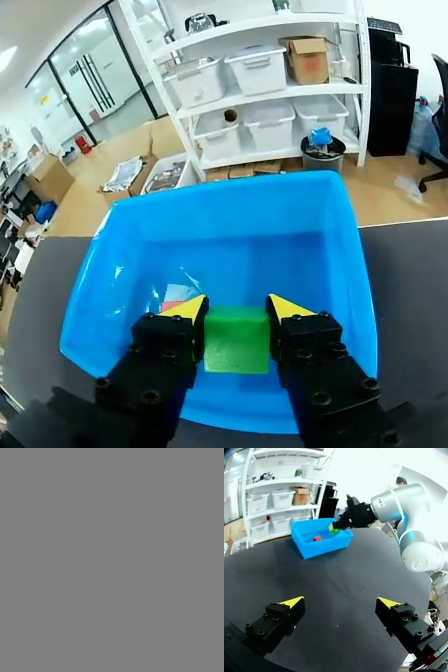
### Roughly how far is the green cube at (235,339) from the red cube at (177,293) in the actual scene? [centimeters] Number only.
11.6

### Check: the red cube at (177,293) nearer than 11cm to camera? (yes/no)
no

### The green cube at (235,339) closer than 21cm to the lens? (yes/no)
yes

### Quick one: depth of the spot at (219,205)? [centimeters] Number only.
18.5

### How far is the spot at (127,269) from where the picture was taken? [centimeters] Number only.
22.3

